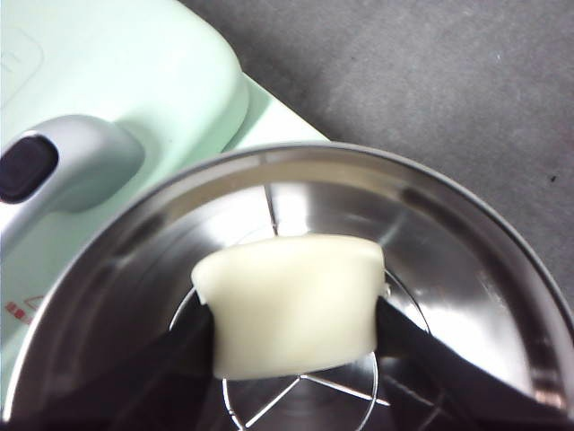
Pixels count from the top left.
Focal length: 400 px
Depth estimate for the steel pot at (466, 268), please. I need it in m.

Around 0.124 m.

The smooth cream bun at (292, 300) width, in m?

Around 0.043 m.

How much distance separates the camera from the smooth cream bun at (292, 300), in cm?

Around 10.1 cm.

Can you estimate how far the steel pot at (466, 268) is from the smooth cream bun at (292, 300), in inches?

Around 2.3 in.

